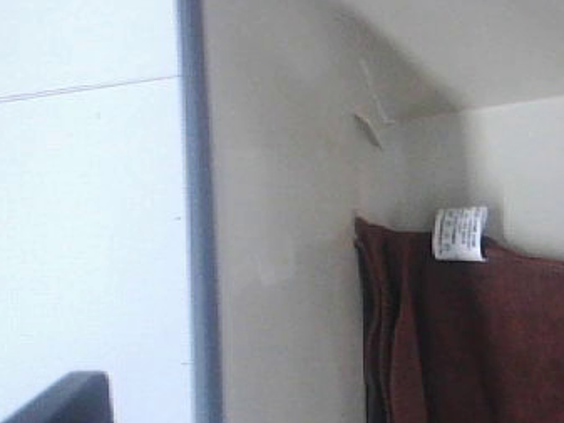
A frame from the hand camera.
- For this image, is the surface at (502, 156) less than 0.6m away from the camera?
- yep
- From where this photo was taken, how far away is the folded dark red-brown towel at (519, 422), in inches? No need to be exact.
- approx. 15in
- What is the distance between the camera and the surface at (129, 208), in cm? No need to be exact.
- approx. 48cm
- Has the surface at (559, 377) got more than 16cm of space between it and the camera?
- yep
